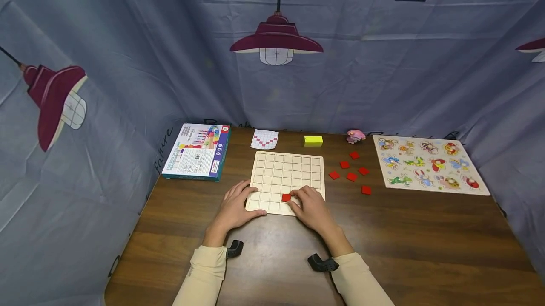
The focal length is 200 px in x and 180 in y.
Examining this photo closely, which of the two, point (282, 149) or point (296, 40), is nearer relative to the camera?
point (296, 40)

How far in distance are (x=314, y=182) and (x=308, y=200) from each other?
0.366 feet

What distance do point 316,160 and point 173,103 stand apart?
509mm

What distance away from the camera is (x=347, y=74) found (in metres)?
0.50

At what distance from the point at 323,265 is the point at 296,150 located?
1.213 ft

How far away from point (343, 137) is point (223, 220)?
505 millimetres

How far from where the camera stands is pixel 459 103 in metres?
0.58

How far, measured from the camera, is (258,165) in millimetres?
646

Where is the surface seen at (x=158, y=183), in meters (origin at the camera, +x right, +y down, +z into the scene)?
(-0.334, 0.102, 0.613)

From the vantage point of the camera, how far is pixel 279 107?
62.8 centimetres

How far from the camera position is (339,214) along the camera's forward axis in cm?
56.2

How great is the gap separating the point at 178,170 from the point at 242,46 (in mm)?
416

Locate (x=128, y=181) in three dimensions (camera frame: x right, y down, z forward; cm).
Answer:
(-33.8, 7.5, 48.6)

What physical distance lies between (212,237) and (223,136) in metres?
0.36

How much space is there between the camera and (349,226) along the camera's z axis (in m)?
0.54

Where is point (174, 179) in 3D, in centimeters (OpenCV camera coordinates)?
(-28.8, 8.9, 61.8)

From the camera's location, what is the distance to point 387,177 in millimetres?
621

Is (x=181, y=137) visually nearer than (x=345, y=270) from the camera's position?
No

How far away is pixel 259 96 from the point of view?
23.05 inches

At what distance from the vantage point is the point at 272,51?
0.46 meters

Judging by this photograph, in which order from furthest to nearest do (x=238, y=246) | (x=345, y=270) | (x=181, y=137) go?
(x=181, y=137)
(x=238, y=246)
(x=345, y=270)

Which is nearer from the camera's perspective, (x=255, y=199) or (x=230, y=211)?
(x=230, y=211)

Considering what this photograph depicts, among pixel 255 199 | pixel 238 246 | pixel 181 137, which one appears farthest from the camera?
pixel 181 137
